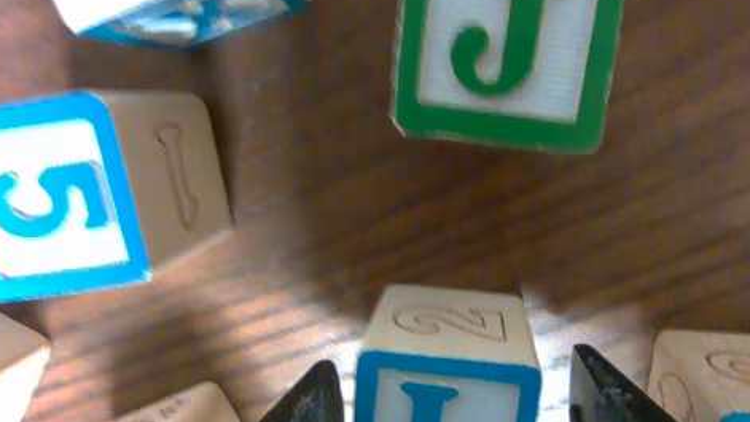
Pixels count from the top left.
to reach the green block located at [511, 5] the gripper should move how much each direction in its frame
Answer:
You'd move 10 millimetres right, 67 millimetres up and 3 millimetres forward.
